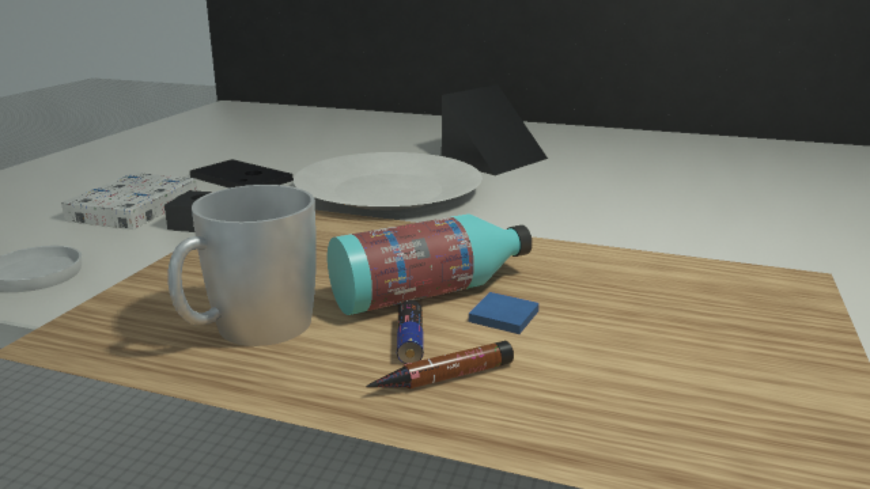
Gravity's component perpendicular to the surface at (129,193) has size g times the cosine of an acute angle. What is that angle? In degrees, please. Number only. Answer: 0
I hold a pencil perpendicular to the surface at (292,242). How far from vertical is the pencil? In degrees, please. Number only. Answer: 89
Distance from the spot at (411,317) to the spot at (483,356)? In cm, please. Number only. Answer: 7.6
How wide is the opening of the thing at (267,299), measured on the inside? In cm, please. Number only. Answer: 9.0
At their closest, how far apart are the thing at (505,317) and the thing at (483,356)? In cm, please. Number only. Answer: 3.9
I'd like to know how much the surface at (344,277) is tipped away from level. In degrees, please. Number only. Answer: 90
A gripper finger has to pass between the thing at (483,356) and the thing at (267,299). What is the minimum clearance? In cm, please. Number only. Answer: 10.4
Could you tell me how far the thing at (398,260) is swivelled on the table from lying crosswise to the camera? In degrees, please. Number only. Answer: 28
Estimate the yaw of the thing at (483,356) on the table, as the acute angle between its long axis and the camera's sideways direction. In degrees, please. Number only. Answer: 25
